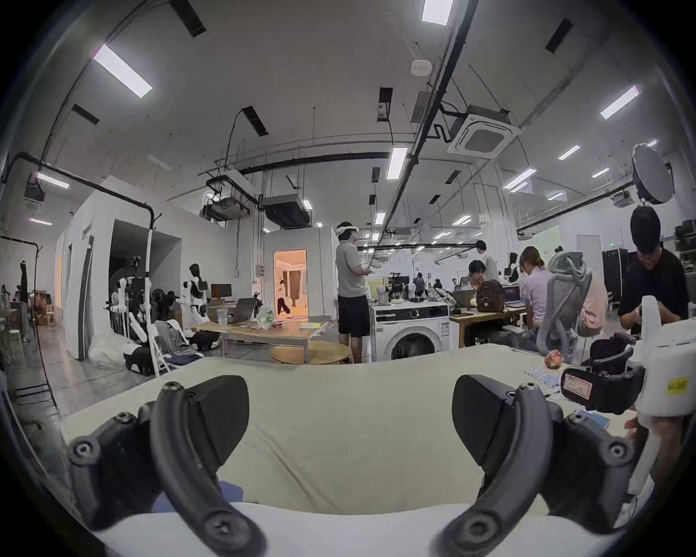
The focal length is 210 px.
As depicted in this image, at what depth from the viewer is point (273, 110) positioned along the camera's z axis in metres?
3.65

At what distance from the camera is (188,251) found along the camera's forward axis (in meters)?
4.01

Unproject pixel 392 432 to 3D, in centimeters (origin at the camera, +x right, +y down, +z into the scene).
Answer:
(12.7, 44.1, 48.1)

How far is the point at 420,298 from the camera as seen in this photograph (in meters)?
1.84

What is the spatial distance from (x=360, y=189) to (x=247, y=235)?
4.73m

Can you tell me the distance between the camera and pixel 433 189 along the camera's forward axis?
308.01 inches

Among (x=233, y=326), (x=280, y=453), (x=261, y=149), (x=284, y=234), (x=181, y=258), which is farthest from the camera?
(x=284, y=234)

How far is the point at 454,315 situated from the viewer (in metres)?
1.47

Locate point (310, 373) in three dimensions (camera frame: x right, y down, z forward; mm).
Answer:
(-196, 492, 996)

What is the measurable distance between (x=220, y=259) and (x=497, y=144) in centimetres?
700.6

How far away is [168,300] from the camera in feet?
10.17

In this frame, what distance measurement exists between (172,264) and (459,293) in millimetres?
5569

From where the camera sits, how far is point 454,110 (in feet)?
8.70

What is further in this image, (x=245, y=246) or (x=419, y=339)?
(x=245, y=246)

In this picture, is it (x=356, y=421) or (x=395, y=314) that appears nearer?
(x=356, y=421)

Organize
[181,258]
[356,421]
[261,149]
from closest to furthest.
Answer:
[356,421] < [181,258] < [261,149]

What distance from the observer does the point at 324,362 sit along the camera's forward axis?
1580 millimetres

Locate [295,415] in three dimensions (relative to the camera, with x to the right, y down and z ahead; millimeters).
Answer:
(-179, 459, 584)

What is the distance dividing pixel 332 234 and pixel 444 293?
17.797 ft

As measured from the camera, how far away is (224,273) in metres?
5.31

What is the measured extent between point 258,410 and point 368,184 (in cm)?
825.2

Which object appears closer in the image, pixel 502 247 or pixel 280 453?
pixel 280 453

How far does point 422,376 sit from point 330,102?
541.1 centimetres
